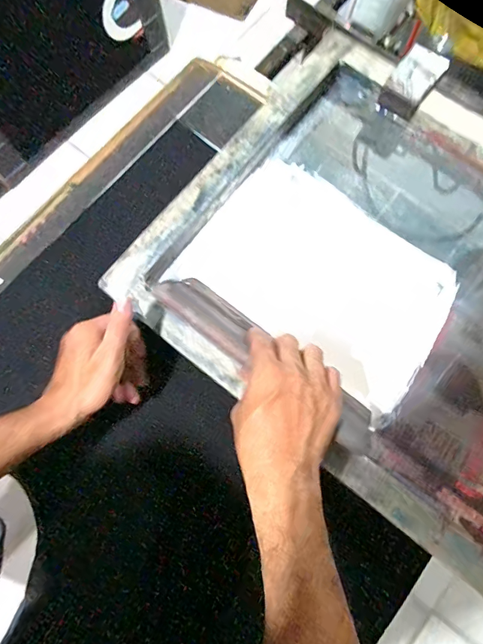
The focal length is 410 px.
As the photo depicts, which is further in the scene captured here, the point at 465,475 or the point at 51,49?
the point at 51,49

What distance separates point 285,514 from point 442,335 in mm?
308

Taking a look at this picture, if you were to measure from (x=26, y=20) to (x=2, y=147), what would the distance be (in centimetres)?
37.1

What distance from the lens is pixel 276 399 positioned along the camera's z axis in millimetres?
323

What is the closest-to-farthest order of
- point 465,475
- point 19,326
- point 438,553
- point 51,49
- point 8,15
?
point 438,553 < point 465,475 < point 19,326 < point 8,15 < point 51,49

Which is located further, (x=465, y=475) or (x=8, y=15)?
(x=8, y=15)

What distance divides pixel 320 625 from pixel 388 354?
0.303m

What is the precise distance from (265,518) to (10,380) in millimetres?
394

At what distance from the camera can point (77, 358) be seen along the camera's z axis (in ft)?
1.252

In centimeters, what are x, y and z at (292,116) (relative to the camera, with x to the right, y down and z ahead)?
(7.0, -28.2, 55.8)

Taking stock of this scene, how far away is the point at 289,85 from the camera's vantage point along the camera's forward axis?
0.538m

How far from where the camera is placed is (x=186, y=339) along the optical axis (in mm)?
453

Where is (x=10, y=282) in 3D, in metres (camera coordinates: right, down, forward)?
(-0.292, -0.050, 0.512)

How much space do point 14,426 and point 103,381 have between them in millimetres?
81

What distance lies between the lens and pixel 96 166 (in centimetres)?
54.6

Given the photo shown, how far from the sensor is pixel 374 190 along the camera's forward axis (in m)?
0.532

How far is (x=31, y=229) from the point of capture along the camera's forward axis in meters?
0.526

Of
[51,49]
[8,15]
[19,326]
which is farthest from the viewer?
[51,49]

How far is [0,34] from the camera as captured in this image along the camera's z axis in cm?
113.2

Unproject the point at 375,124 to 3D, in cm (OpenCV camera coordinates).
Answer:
(18.2, -26.8, 55.2)

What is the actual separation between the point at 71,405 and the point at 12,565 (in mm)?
208

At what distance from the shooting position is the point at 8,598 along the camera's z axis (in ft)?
1.376

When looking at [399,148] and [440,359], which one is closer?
[440,359]
